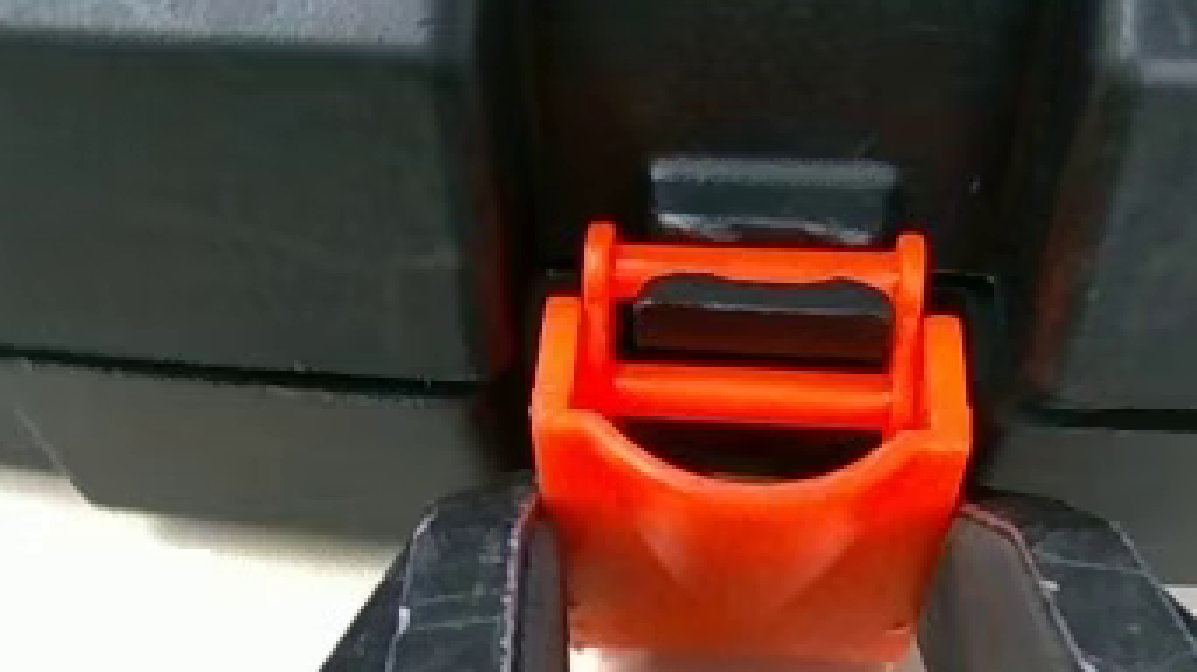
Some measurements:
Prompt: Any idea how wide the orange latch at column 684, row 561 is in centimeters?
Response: 2.8 cm.

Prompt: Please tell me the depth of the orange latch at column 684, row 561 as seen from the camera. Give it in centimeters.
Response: 9.7 cm.

